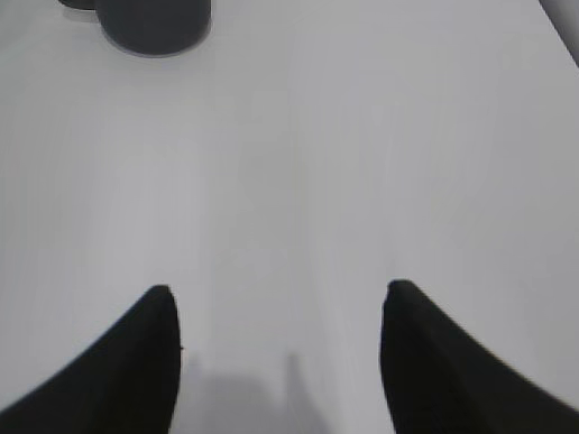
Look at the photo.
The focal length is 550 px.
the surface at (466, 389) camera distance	0.08 meters
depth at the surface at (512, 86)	0.43 meters
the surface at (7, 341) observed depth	0.29 meters
